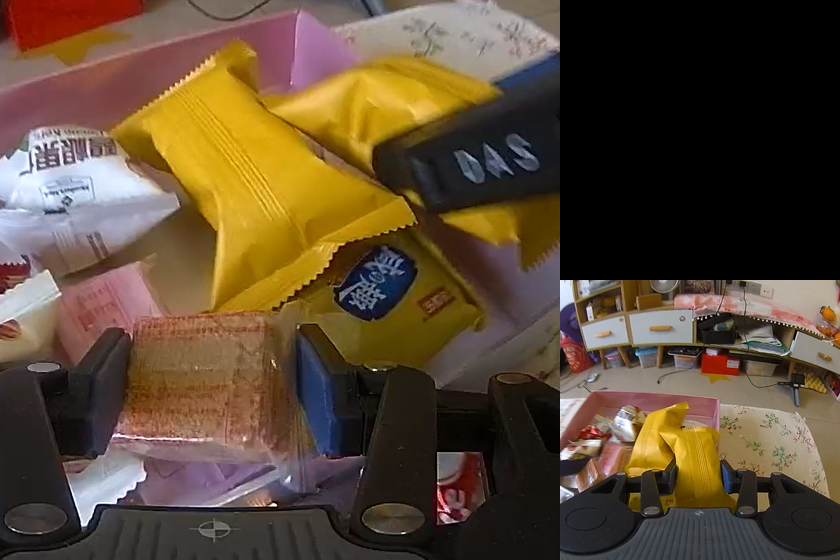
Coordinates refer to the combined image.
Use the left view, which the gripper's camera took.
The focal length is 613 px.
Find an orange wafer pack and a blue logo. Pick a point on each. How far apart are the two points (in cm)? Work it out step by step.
Orange wafer pack: pixel (204, 389), depth ≈ 13.0 cm
Blue logo: pixel (394, 298), depth ≈ 19.6 cm
Difference across the image ≈ 6.3 cm
Depth difference = 19.6 − 13.0 = 6.6 cm
Straight-line distance = √(difference across the image² + depth difference²) = √(6.3² + 6.6²) = 9.1 cm
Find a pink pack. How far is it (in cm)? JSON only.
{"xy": [104, 308], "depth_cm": 19.0}
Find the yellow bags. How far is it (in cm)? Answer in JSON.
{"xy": [256, 186], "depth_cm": 19.7}
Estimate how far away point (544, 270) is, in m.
0.197
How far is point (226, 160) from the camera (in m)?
0.206
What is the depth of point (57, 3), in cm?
91.4
